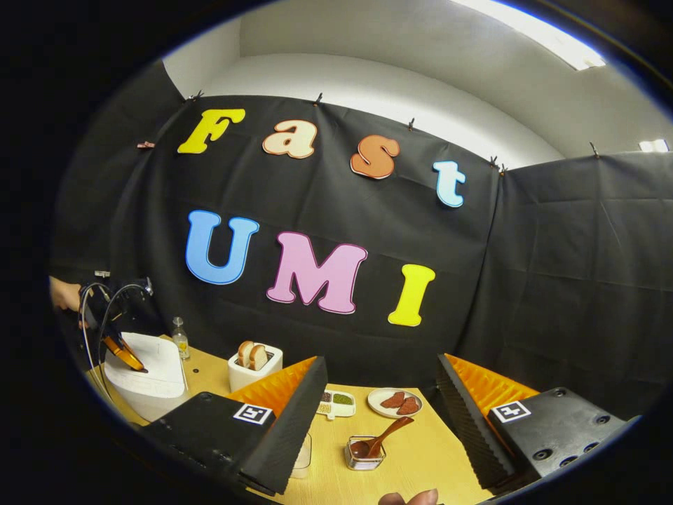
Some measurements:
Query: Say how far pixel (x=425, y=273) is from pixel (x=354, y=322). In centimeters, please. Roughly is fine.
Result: 39
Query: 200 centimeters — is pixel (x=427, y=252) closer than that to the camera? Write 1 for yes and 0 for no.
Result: 1
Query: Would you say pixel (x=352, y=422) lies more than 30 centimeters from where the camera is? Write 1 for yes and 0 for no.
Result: 1
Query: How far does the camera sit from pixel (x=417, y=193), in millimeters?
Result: 961
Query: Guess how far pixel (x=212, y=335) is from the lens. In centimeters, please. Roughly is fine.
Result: 83
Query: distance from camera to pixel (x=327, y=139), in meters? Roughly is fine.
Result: 0.92
